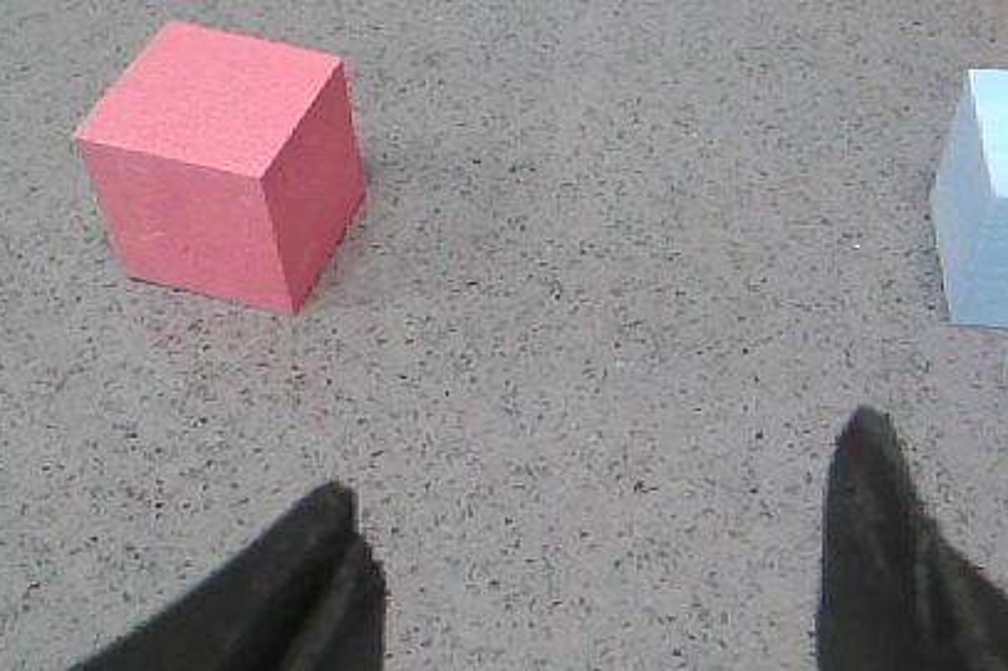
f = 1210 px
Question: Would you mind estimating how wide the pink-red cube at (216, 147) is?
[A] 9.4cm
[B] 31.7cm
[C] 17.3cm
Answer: A

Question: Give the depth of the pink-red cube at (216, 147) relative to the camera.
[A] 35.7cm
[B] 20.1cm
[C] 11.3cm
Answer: A

